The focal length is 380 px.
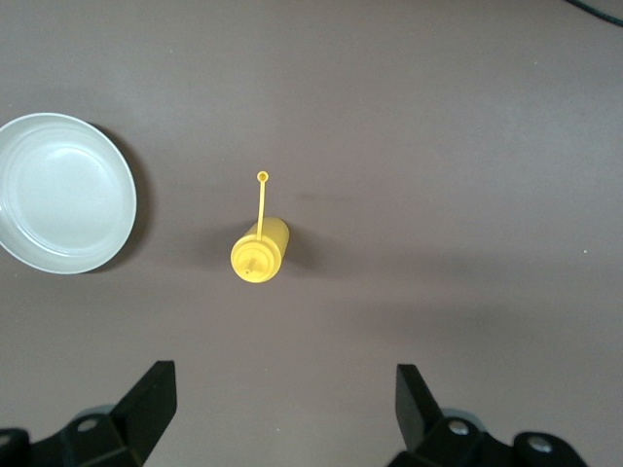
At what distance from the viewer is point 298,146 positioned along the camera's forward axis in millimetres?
471

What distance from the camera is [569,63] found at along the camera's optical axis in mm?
450

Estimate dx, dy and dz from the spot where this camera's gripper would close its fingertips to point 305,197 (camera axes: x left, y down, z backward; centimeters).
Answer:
(0.1, -10.8, -31.8)

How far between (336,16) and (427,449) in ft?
1.54

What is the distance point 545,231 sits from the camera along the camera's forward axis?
485 mm

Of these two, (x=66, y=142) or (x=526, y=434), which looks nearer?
(x=526, y=434)

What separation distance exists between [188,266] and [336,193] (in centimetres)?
21.8

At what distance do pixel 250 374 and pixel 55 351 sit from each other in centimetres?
27.6

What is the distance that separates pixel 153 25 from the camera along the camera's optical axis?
447mm

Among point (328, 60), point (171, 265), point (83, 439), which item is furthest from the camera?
point (171, 265)

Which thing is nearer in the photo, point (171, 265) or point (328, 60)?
point (328, 60)

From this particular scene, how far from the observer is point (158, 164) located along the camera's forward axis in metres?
0.48

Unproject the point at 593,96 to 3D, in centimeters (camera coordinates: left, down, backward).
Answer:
(-34.2, -17.0, -45.7)

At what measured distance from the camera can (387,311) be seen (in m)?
0.51

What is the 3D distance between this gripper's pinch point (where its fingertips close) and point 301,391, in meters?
0.40

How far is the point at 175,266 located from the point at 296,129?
23.9 cm

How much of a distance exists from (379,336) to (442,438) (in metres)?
0.42

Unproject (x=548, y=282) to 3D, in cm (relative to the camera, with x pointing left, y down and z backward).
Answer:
(-31.2, 6.3, -49.7)

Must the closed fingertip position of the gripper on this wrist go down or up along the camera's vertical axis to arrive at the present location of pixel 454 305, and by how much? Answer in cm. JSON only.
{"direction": "down", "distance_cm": 3.4}

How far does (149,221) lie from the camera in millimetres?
490

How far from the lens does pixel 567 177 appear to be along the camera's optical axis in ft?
1.55

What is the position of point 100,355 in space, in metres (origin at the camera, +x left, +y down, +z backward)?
(0.300, 0.169, -0.525)

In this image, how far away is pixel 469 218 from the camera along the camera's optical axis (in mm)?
483

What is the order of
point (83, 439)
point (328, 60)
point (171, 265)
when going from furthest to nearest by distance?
point (171, 265)
point (328, 60)
point (83, 439)

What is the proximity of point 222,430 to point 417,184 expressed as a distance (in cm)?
44.2

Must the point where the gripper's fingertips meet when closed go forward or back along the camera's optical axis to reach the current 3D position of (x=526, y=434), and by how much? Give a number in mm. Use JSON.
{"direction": "back", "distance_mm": 62}

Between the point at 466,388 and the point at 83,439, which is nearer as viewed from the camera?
the point at 83,439
